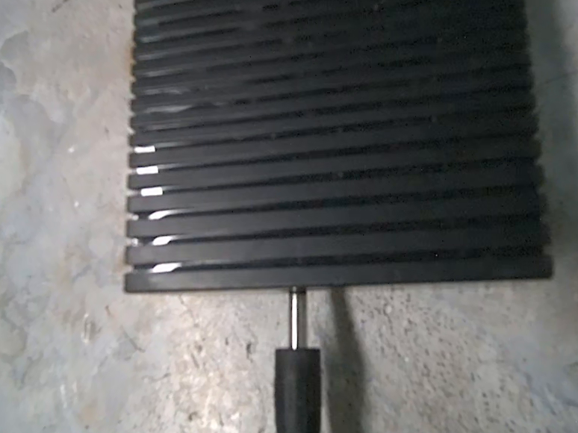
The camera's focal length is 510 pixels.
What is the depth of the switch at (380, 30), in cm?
8.6
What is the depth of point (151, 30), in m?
0.091
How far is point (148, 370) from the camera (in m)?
0.108
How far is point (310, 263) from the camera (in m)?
0.079
